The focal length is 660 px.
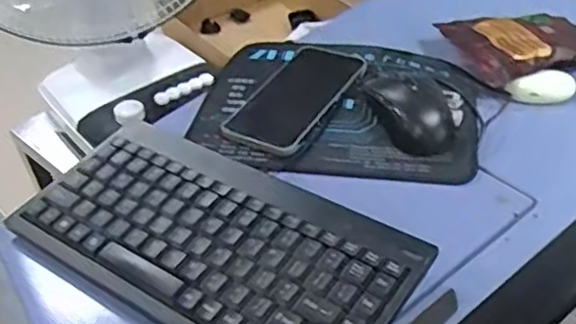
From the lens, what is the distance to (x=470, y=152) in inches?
22.08

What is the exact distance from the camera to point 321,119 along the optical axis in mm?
602

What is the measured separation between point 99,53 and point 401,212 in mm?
716

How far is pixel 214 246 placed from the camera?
1.542 ft

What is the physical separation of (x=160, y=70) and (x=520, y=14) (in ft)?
1.97

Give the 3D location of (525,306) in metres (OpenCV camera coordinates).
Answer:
(0.158, 0.096, 0.442)

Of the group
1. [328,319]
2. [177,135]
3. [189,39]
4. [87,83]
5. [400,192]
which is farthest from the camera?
[189,39]

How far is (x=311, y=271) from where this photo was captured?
17.58 inches

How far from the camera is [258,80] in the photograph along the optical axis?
2.218ft

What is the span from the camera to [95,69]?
1.09 metres

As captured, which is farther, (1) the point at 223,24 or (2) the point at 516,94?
(1) the point at 223,24

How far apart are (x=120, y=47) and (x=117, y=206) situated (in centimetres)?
61.0

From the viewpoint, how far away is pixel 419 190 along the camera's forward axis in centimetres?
53.5

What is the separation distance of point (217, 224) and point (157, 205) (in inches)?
2.12

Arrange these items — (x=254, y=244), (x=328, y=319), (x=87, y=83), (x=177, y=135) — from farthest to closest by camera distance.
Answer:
(x=87, y=83) > (x=177, y=135) > (x=254, y=244) > (x=328, y=319)

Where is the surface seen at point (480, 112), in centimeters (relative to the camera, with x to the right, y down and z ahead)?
(17.6, -4.5, 60.9)

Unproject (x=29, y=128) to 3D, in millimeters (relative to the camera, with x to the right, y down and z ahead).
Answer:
(-431, -56, 1104)

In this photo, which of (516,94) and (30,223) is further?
(516,94)

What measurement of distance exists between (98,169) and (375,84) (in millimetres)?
262

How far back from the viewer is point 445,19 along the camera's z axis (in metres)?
0.75

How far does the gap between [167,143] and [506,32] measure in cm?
37.7

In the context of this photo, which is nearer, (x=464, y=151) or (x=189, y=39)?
(x=464, y=151)

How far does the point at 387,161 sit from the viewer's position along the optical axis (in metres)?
0.57
